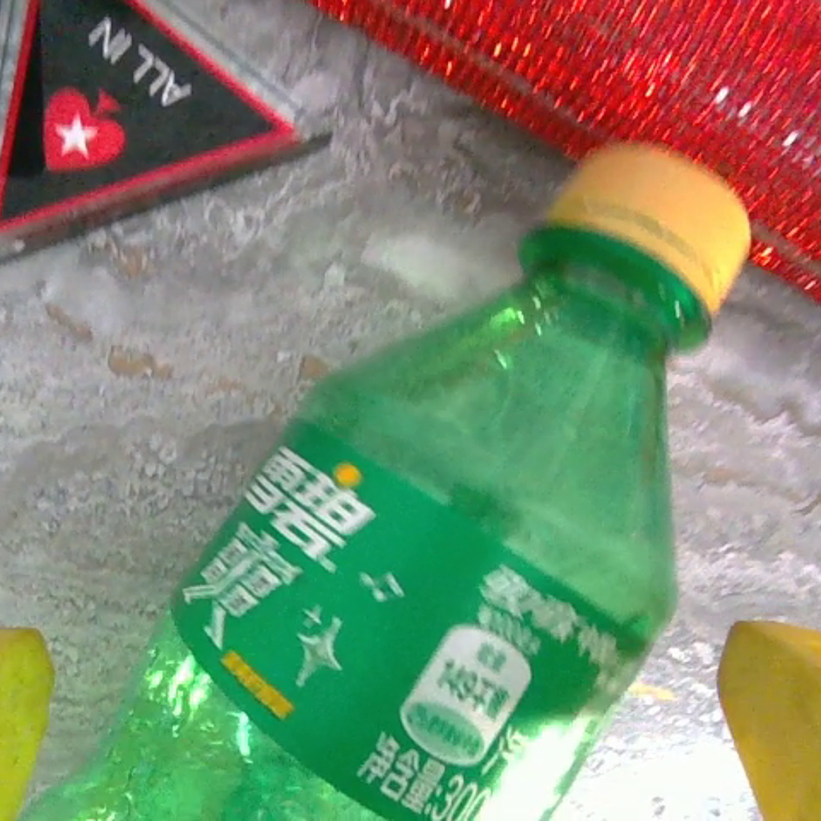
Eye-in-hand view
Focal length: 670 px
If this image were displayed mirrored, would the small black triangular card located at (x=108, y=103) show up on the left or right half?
right
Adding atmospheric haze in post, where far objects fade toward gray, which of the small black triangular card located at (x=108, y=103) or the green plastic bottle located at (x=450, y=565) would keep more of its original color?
the green plastic bottle
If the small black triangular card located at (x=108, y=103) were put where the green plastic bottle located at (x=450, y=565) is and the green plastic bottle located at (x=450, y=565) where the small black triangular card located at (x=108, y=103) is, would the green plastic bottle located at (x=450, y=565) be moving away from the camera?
yes
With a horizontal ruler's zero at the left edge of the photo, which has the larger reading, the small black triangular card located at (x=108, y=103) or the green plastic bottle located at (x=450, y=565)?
the green plastic bottle
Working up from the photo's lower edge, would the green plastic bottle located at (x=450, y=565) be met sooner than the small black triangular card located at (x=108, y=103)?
yes
